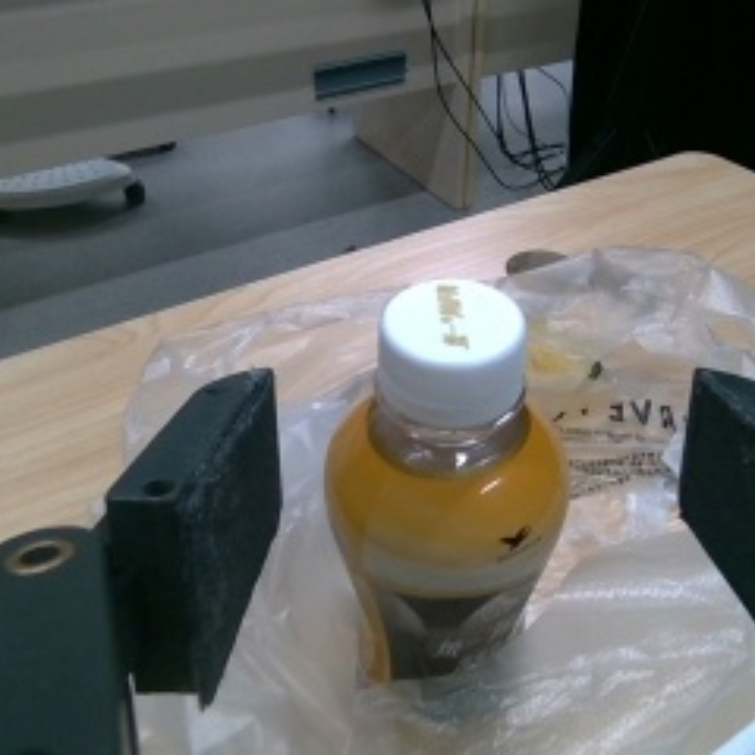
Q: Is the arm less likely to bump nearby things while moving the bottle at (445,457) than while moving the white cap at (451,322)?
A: no
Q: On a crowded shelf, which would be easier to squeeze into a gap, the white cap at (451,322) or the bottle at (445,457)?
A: the white cap
